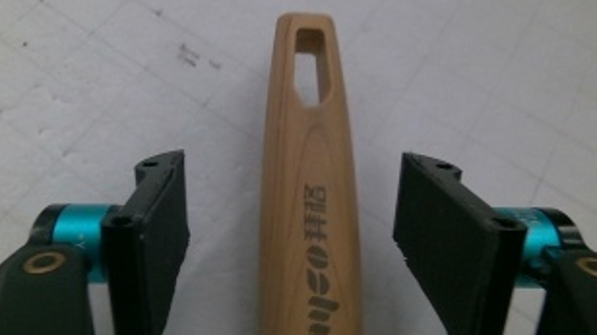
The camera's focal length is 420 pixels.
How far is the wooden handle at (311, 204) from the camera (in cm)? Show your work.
Actual size ≈ 2.2 cm
Opposite edges: (262, 204), (355, 204)
Apparent size = 355 - 262 = 93 px
Distance from the camera = focal length · actual size / apparent size = 420 · 2.2 / 93 = 9.9 cm
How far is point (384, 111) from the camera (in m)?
0.13
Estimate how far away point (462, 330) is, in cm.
7.2
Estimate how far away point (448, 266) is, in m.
0.08
